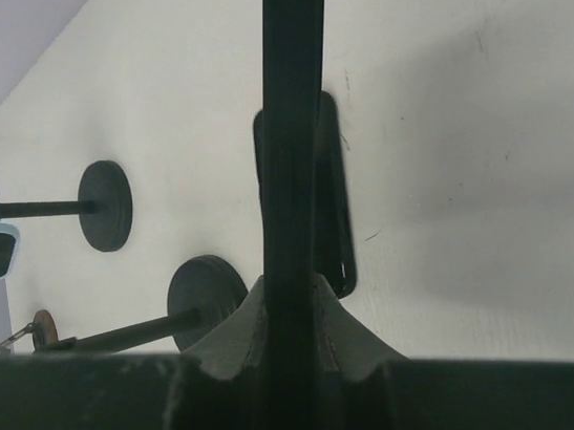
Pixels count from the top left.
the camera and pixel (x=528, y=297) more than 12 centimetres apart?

yep

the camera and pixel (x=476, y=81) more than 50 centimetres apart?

nope

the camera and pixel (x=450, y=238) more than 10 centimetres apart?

yep

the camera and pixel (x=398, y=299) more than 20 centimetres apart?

yep

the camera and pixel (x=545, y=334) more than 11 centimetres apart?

yep

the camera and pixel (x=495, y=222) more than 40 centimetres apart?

nope

